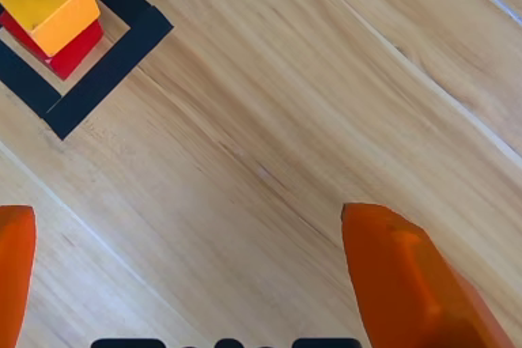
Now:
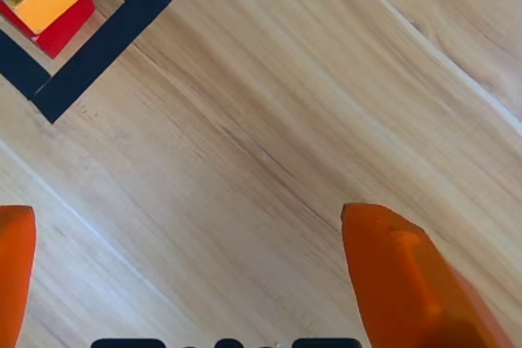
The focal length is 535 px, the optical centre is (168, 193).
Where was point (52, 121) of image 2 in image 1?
[62, 138]
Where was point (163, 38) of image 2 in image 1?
[166, 62]
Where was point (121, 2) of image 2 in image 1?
[127, 28]
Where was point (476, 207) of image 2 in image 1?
[461, 218]
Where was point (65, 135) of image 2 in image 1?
[75, 150]
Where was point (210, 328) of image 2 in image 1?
[210, 332]
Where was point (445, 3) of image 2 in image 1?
[427, 29]
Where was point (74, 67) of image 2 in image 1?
[83, 87]
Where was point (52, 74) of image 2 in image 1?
[62, 94]
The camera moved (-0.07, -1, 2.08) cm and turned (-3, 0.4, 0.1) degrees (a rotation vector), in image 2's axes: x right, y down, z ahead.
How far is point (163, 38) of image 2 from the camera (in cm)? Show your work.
Same point in image 1: (166, 62)
Lens distortion: small
Corrected for the turn = (166, 62) rotated by (3, -0.4, -0.1) degrees = (162, 32)
Shift in y = 32 - 38 = -6 px, too small to triangulate
Depth ≈ 31.5 cm
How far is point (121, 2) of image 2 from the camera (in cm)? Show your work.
Same point in image 1: (127, 28)
Lens distortion: small
Corrected for the turn = (127, 28) rotated by (3, -0.4, -0.1) degrees = (122, -3)
Shift in y = -3 - 2 = -5 px, too small to triangulate
Depth ≈ 31.6 cm
